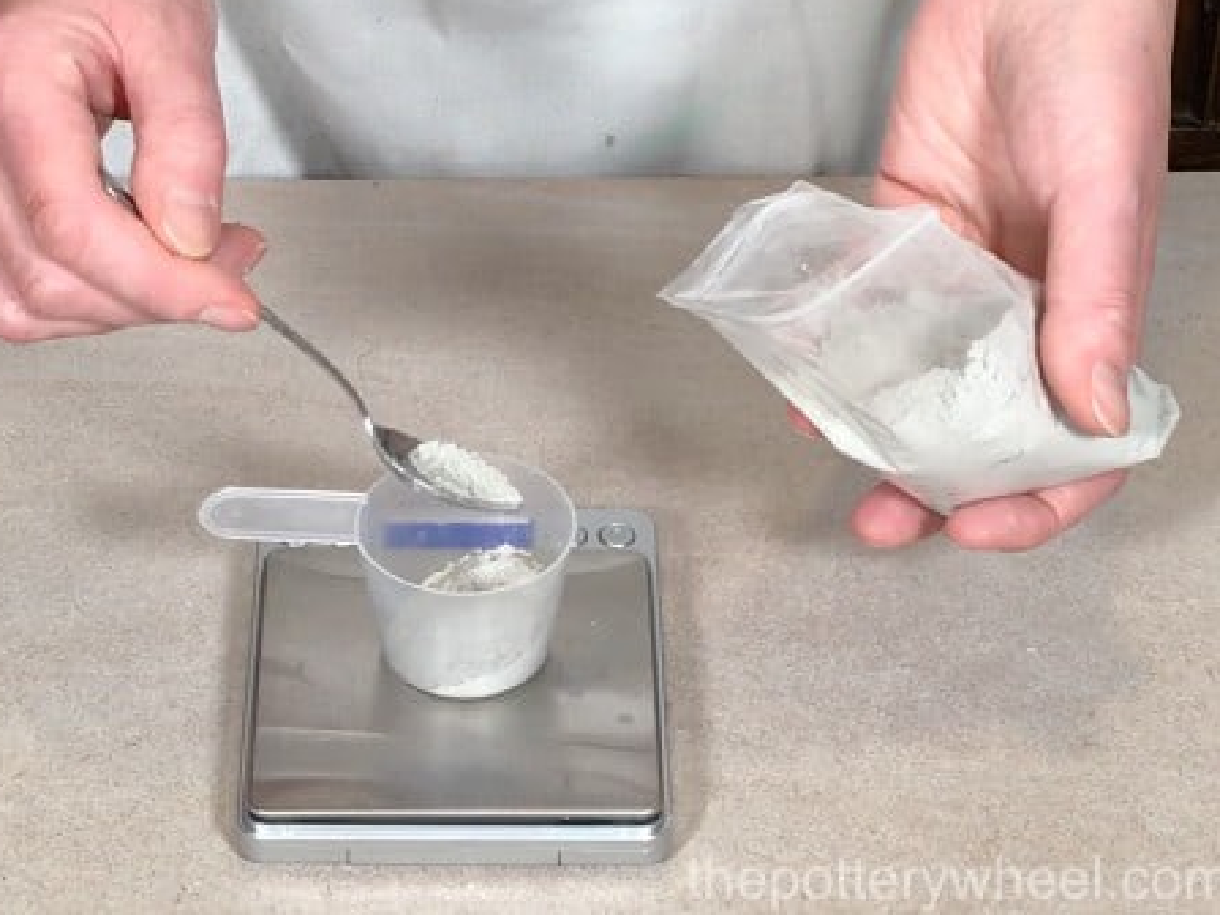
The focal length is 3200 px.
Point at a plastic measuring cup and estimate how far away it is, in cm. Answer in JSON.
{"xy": [423, 551], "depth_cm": 85.8}
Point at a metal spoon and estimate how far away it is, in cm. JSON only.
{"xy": [377, 434], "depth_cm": 88.7}
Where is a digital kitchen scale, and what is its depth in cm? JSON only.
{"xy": [453, 750], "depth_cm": 82.2}
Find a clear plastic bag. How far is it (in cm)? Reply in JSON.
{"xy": [902, 347], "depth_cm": 82.2}
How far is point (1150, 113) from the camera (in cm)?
85.5
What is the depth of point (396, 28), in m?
1.077
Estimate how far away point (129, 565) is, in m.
0.895
